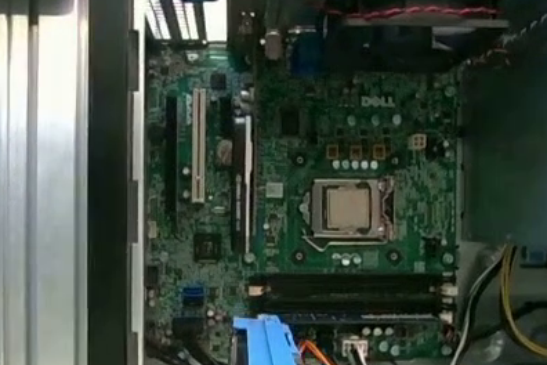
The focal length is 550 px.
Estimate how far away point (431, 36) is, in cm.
31.9
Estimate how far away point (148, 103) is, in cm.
42.3
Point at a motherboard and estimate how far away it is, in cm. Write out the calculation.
Pixel: (301, 191)
Endpoints: (300, 334), (302, 74)
Size in pixels = sqrt((302 - 300)**2 + (334 - 74)**2) = 260 px
Physical size ~ 20.0 cm
Distance = focal length * physical size / size in pixels = 550 * 20.0 / 260 = 42.3 cm
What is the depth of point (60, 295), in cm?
44.2
